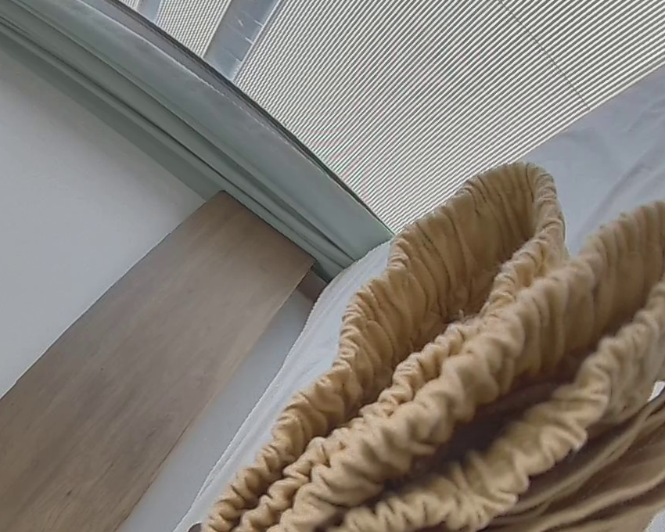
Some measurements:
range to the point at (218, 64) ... 122.3 cm
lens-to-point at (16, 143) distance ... 104.6 cm
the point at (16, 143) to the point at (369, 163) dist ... 107.3 cm
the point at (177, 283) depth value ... 105.7 cm
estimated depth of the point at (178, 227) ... 115.7 cm
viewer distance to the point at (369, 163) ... 121.6 cm
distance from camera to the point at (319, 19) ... 104.4 cm
